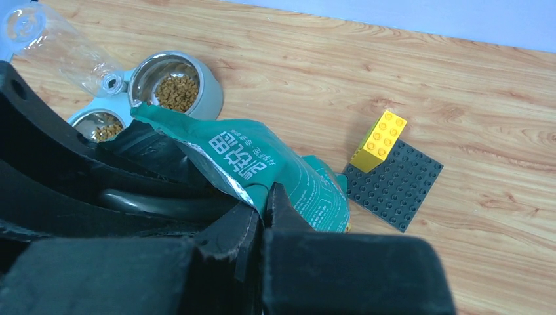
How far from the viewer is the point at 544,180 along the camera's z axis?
0.44m

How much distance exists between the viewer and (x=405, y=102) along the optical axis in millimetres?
486

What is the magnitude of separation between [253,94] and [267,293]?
50.2 centimetres

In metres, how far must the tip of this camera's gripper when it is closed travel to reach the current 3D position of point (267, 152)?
0.02

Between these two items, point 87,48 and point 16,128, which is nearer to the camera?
point 16,128

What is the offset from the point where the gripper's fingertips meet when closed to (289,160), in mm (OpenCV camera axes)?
(14, -15, 6)

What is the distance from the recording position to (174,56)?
0.48 metres

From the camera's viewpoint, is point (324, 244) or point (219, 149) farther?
point (219, 149)

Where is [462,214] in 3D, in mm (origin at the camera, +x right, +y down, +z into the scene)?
(297, 93, 441)

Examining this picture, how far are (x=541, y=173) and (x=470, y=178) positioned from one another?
108 millimetres

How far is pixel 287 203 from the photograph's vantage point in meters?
0.11

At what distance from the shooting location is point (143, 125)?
146 mm

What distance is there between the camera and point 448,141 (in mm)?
466

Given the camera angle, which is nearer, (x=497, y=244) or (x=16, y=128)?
(x=16, y=128)

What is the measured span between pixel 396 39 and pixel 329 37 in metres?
0.12

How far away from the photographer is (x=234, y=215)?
9.8cm

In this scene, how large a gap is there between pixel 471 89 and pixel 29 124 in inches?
22.84

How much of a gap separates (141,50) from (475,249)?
68.7 centimetres

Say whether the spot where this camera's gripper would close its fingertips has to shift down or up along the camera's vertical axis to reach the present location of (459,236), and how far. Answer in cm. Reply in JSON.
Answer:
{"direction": "down", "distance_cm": 10.8}

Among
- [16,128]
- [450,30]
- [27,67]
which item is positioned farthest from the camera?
[27,67]

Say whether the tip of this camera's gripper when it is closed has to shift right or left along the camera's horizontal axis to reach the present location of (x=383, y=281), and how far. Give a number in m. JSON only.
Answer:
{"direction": "right", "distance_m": 0.018}

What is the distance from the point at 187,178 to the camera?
169 mm

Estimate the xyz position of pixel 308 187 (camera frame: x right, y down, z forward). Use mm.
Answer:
(20, 19, 166)

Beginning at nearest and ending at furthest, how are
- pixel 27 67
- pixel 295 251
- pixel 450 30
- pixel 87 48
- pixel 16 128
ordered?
pixel 295 251
pixel 16 128
pixel 87 48
pixel 450 30
pixel 27 67

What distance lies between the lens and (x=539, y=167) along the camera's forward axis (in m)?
0.45

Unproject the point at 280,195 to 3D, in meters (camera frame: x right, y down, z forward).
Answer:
(0.002, 0.017, 0.118)

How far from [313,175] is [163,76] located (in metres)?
0.43
